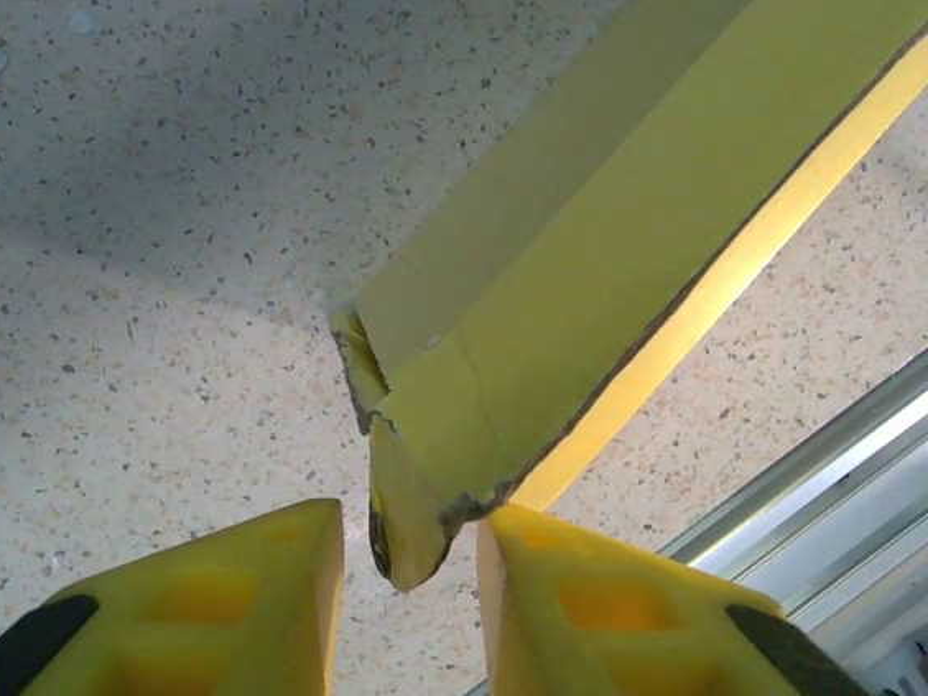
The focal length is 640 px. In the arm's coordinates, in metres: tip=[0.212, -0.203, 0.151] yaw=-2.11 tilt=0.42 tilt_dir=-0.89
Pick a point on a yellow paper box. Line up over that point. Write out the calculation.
Yellow paper box: at (650, 219)
Spot straight below the gripper: (410, 535)
Gap right in the image ≈ 0.031 m
Gap up in the image ≈ 0.045 m
Image right, in the arm's axes = (cos(yaw), sin(yaw)) = (cos(-2.11), sin(-2.11)) = (-0.513, -0.858)
Image up, in the arm's axes = (-sin(yaw), cos(yaw)) = (0.858, -0.513)
Move = gap right × image right + gap up × image up = 0.031 × (-0.513, -0.858) + 0.045 × (0.858, -0.513) = (0.023, -0.050) m
Target = tip + move = (0.212, -0.203) + (0.023, -0.050) = (0.235, -0.253) m
Length of the move = √(0.023² + (-0.050)²) = 0.055 m
Lined up before moving (within 0.02 m)? 0.055 ≥ 0.02, so no
